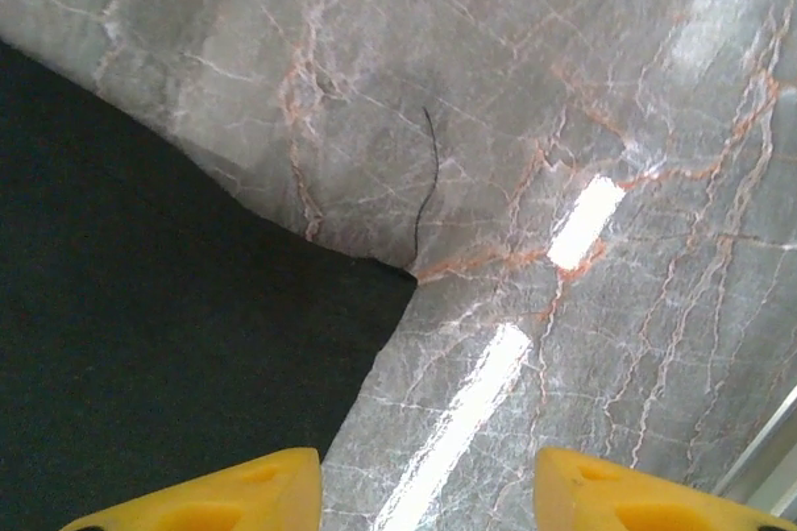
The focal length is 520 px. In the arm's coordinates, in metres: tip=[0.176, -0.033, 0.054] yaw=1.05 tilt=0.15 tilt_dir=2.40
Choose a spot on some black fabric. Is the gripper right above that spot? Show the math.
Black fabric: pixel (182, 340)
Where the gripper would land: (423, 357)
Gap right in the picture ≈ -0.061 m
Gap up in the picture ≈ 0.008 m
Picture right, in the arm's axes = (cos(yaw), sin(yaw)) = (cos(1.05), sin(1.05)) = (0.498, 0.867)
Picture up, in the arm's axes = (-sin(yaw), cos(yaw)) = (-0.867, 0.498)
Move = gap right × picture right + gap up × picture up = -0.061 × (0.498, 0.867) + 0.008 × (-0.867, 0.498) = (-0.037, -0.049) m
New position = tip + move = (0.176, -0.033) + (-0.037, -0.049) = (0.139, -0.082) m
Length of the move = √((-0.037)² + (-0.049)²) = 0.061 m
Lined up (within 0.02 m)? 0.061 ≥ 0.02, so no
